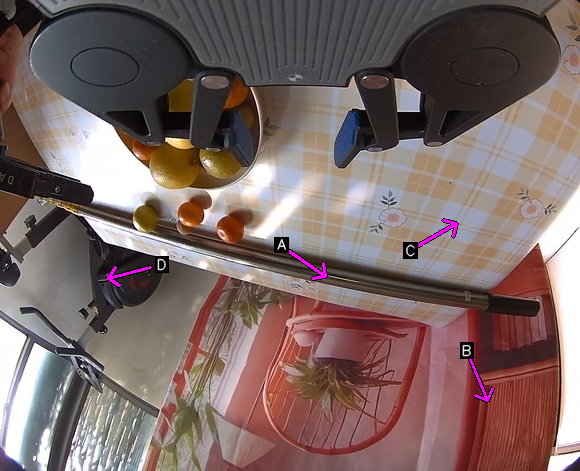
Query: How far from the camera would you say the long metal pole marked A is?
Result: 15.1 in
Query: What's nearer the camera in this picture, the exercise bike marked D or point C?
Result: point C
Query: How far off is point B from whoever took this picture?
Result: 13.1 in
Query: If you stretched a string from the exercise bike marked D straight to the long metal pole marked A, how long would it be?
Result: 45.4 in
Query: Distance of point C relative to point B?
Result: 15.3 in
